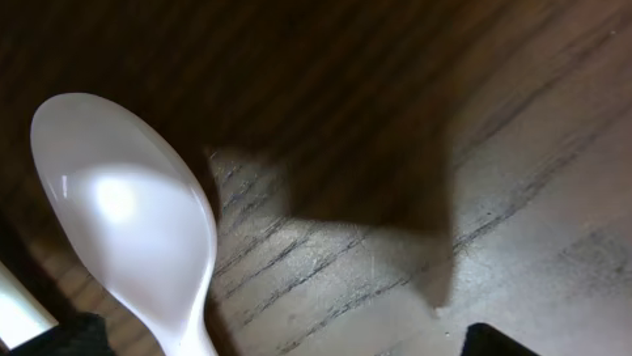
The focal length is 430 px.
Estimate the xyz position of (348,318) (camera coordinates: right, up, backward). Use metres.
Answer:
(0.008, -0.036, -0.108)

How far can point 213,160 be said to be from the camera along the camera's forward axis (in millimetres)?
90

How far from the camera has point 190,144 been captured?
0.088 m

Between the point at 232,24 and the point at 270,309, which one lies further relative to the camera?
the point at 270,309

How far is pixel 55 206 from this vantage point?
9.3 cm

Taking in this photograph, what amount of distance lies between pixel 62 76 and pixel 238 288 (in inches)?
2.42

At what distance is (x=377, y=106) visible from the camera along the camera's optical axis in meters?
0.086

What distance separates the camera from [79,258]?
9.9 centimetres

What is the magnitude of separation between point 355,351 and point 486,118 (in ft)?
0.220

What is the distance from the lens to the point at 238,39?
80mm

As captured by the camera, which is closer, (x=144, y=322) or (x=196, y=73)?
(x=196, y=73)

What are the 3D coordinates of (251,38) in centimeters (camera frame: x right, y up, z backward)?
(-1.2, 2.6, -8.0)

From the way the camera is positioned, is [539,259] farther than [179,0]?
Yes

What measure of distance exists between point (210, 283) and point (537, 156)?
78 millimetres

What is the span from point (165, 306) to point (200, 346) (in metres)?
0.015

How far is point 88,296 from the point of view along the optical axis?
0.342 feet

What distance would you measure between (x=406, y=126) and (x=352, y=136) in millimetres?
11

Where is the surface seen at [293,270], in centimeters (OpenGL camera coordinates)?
(-0.6, -2.2, -10.1)

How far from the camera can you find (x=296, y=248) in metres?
0.099

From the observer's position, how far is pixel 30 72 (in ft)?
0.267

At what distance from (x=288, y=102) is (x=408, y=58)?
0.024 m
